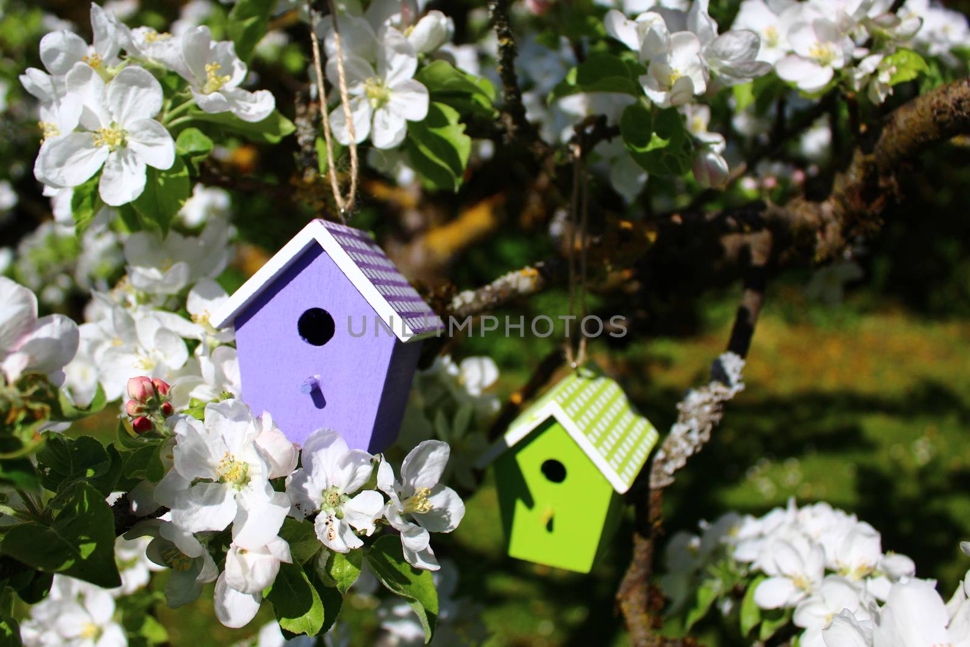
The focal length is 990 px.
(1) Depth to the flower cluster at (260,511), please. I need it in mm. A rough figure will do. Digits only.
Solution: 279
(2) What length does the flower cluster at (260,511) have? I need it in mm. A rough figure will do. Digits only.
Solution: 92
